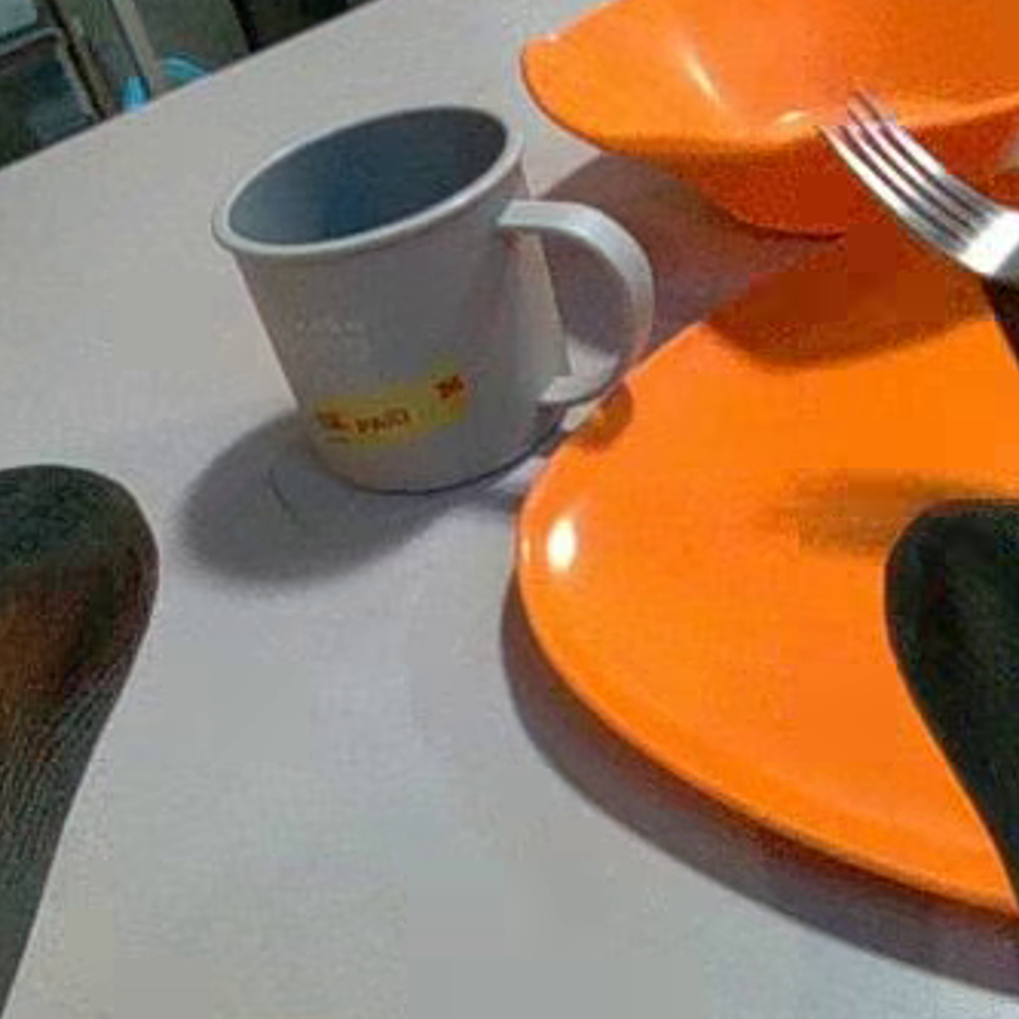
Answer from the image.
| the pale mug at (384, 243) physical width | 87 mm. |
| the fork at (1002, 243) distance from the pale mug at (384, 243) | 127 mm. |
